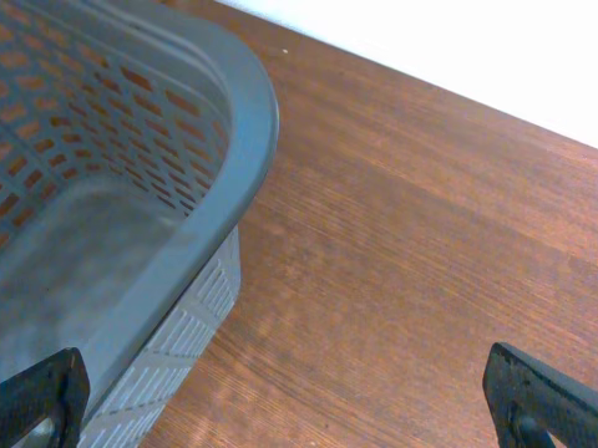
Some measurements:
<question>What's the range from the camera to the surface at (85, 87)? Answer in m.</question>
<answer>0.299 m</answer>
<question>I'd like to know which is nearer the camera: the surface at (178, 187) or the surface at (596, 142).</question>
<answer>the surface at (178, 187)</answer>
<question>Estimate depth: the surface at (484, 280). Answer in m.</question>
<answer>0.434 m</answer>
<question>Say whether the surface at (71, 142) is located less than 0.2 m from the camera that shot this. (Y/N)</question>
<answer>N</answer>
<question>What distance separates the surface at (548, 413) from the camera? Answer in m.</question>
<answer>0.073 m</answer>
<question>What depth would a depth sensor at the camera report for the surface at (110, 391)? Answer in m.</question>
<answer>0.138 m</answer>
